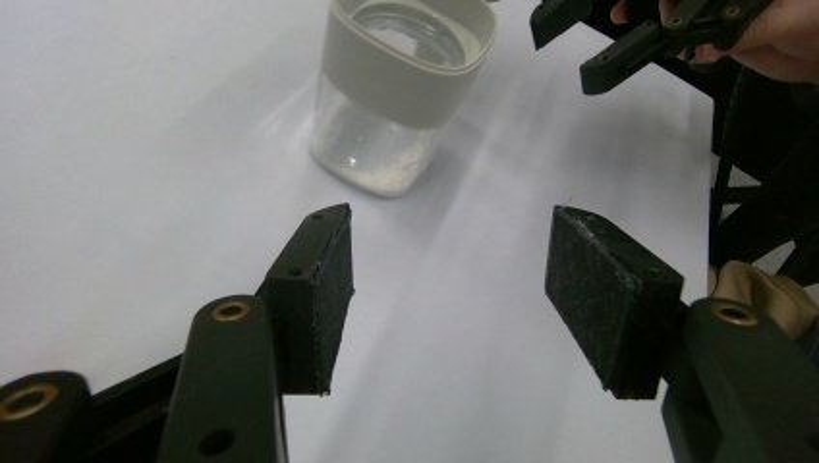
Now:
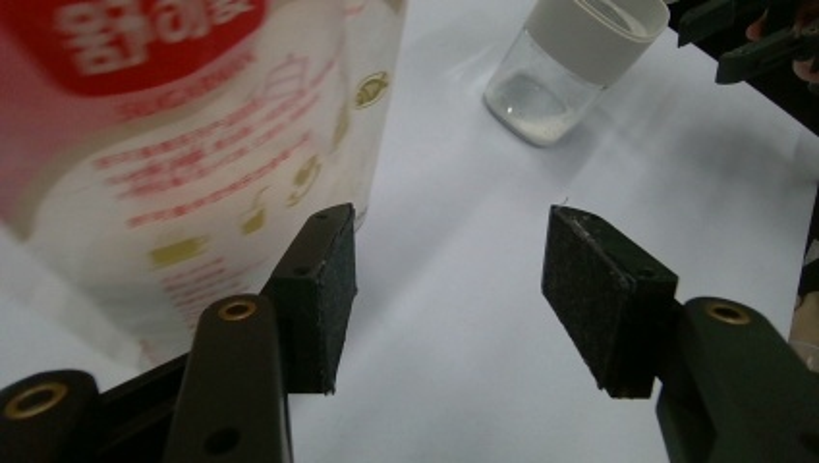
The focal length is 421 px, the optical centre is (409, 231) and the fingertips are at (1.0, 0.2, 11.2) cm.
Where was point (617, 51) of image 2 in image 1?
[437, 89]
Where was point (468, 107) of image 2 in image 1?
[292, 166]
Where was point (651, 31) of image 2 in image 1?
[483, 44]
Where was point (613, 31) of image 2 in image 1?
[424, 70]
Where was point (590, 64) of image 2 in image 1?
[409, 109]
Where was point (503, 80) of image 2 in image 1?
[323, 131]
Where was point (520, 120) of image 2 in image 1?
[360, 172]
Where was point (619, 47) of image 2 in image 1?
[438, 84]
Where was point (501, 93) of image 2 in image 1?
[326, 146]
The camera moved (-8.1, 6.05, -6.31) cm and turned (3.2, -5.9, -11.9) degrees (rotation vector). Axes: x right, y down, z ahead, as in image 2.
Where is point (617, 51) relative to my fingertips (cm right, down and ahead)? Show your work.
Same point in image 1: (437, 89)
Lens distortion: small
Without the rotation = (437, 89) rotated by (-3.2, 5.9, 11.9) degrees = (506, 126)
Parallax in x = 506 − 617 = -111 px
Pixels from centre = 506 − 409 = 97 px
Depth = (focal length × move right − pixels from centre × move ahead) ÷ parallax = (421 × (-8.1) − 97 × (-6.31)) ÷ (-111) = (-3410.1 − (-612.07)) ÷ (-111) = -2798.03 ÷ (-111) = 25.2 cm
Right of the camera ≈ 12.6 cm
Down from the camera ≈ -11.0 cm
Offset = (right, down, depth) − fingertips = (12.6, -11.0, 25.2) − (1.0, 0.2, 11.2) = (11.6, -11.2, 14.0) cm
Between the fingers? no
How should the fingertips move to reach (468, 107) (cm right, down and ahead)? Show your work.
Same point in image 1: (292, 166)
Lens distortion: small
Without the rotation = (292, 166) rotated by (-3.2, 5.9, 11.9) degrees = (351, 173)
Parallax in x = 351 − 468 = -117 px
Pixels from centre = 351 − 409 = -58 px
Depth = (focal length × move right − pixels from centre × move ahead) ÷ parallax = (421 × (-8.1) − (-58) × (-6.31)) ÷ (-117) = (-3410.1 − 365.98) ÷ (-117) = -3776.08 ÷ (-117) = 32.3 cm
Right of the camera = (x − centre x) × depth ÷ focal length = (468 − 409) × 32.3 ÷ 421 = 4.5 cm
Down from the camera = (y − centre y) × depth ÷ focal length = (107 − 231) × 32.3 ÷ 421 = -9.5 cm
Offset = (right, down, depth) − fingertips = (4.5, -9.5, 32.3) − (1.0, 0.2, 11.2) = (3.5, -9.7, 21.1) cm
Between the fingers? no
